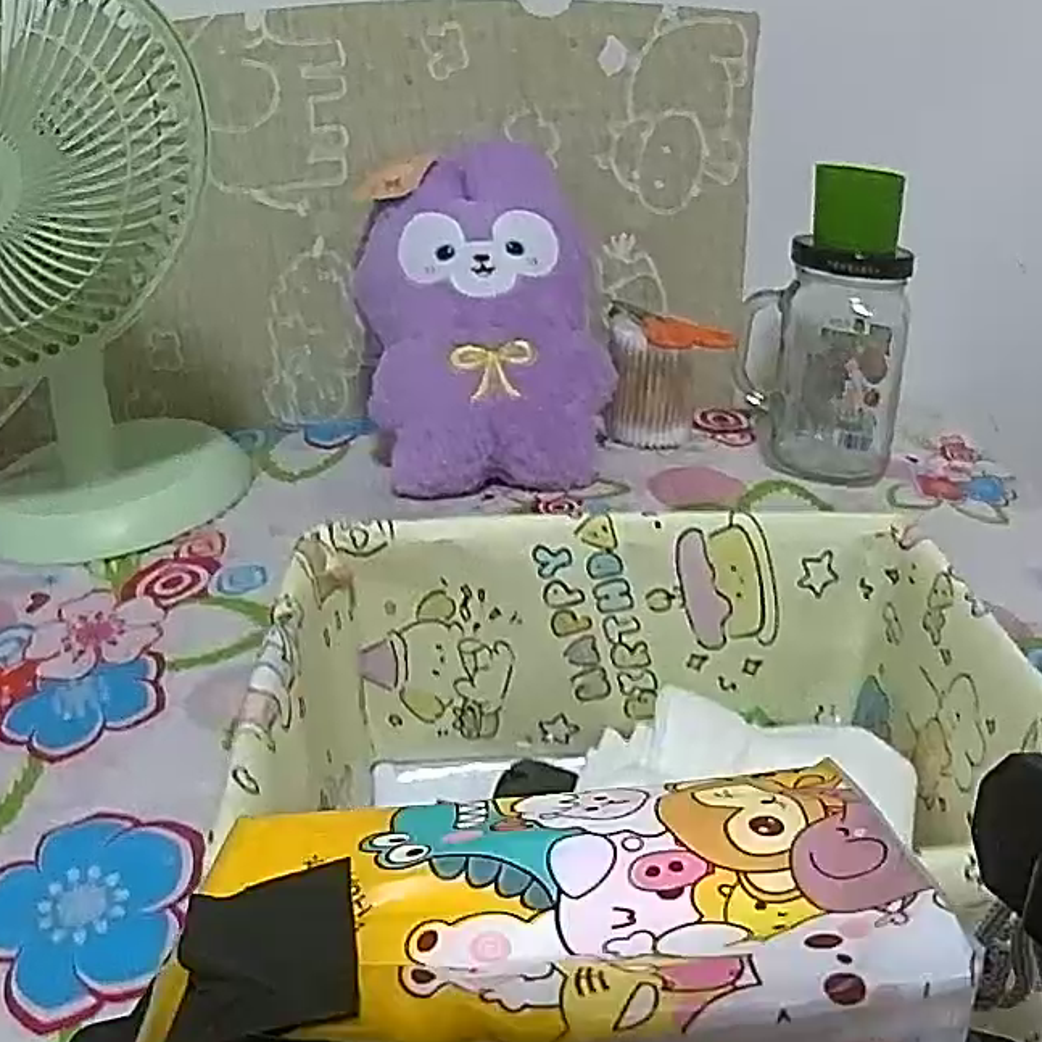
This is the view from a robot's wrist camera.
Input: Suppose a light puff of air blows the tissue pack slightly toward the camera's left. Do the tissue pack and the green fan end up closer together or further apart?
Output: Closer together.
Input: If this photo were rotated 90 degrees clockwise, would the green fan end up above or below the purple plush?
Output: Above.
